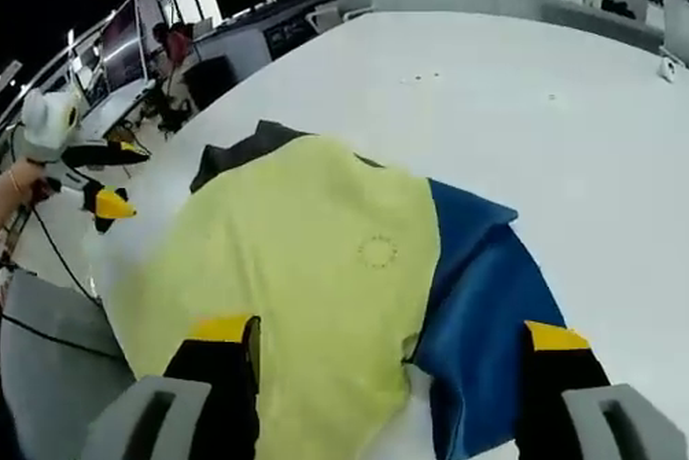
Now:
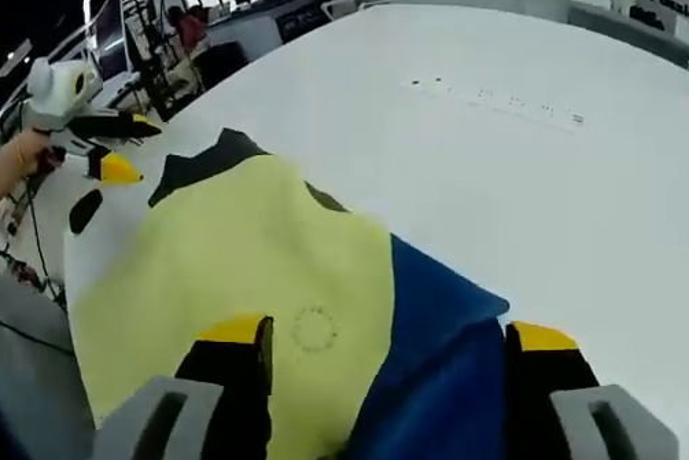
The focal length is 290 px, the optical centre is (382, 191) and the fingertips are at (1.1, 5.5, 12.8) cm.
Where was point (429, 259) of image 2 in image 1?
[457, 189]
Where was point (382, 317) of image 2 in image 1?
[430, 232]
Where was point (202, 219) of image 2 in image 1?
[257, 189]
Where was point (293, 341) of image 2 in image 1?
[360, 264]
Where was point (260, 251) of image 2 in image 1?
[318, 206]
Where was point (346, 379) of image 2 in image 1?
[409, 280]
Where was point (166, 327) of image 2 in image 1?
[229, 283]
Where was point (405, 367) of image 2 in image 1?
[454, 260]
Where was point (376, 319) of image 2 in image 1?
[426, 234]
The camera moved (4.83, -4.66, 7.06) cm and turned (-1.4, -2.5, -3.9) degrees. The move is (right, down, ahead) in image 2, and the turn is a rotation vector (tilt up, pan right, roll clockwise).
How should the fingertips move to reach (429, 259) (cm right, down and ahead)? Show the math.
In image 1: (457, 189)
Lens distortion: small
Without the rotation = (457, 189) rotated by (1.4, 2.5, 3.9) degrees = (471, 187)
Disparity in y = 187 - 259 = -72 px
Pixels from centre = 187 - 191 = -4 px
Depth = (focal length × move down - pixels from centre × move ahead) / disparity = (290 × (-4.66) - (-4) × 7.06) / (-72) = (-1351.4 - (-28.24)) / (-72) = -1323.16 / (-72) = 18.4 cm
Right of the camera = (x - centre x) × depth / focal length = (429 - 382) × 18.4 / 290 = 3.0 cm
Down from the camera = (y - centre y) × depth / focal length = (259 - 191) × 18.4 / 290 = 4.3 cm
From the fingertips = (right, down, depth) - fingertips = (3.0, 4.3, 18.4) - (1.1, 5.5, 12.8) = (1.9, -1.2, 5.6) cm
Between the fingers? no
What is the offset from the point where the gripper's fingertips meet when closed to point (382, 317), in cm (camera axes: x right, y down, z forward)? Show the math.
In image 1: (430, 232)
Lens distortion: too large to triangulate
Depth by eye ≈ 16.7 cm
Right of the camera ≈ 0.0 cm
Down from the camera ≈ 7.8 cm
From the fingertips = (right, down, depth) - fingertips = (0.0, 7.8, 16.7) - (1.1, 5.5, 12.8) = (-1.1, 2.3, 3.9) cm
Between the fingers? no
